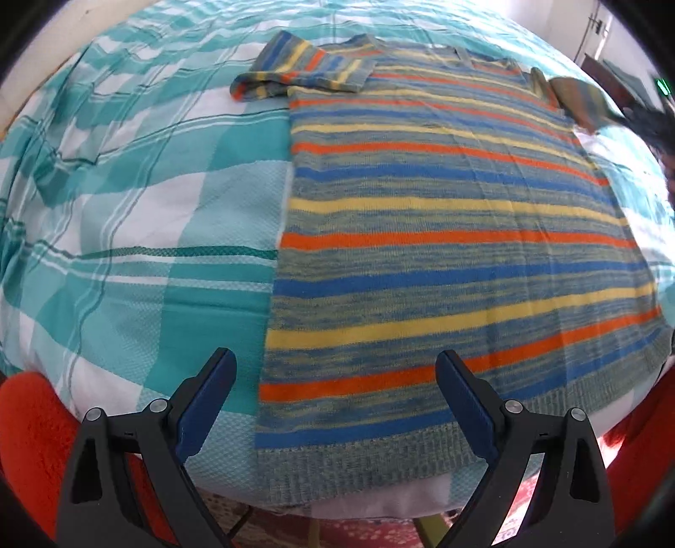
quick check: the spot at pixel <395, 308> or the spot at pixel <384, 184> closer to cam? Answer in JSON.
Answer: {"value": "spot at pixel <395, 308>"}
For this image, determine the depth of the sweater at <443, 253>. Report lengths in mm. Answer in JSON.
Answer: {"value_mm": 149}
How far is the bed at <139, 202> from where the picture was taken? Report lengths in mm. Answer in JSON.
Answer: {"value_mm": 184}
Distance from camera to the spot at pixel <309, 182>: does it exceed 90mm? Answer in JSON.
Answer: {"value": true}
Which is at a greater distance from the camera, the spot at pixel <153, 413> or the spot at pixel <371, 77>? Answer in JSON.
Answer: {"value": "spot at pixel <371, 77>"}
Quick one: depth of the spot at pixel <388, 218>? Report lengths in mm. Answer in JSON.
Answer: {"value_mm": 159}
